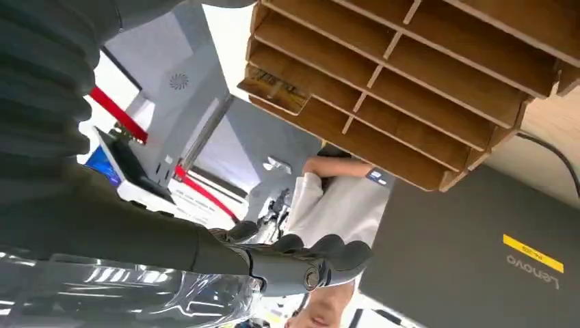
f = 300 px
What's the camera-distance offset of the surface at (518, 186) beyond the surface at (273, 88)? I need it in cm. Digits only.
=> 16.2
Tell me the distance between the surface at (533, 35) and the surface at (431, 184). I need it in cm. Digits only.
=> 13.5
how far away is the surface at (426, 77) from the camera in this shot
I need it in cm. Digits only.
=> 20.7
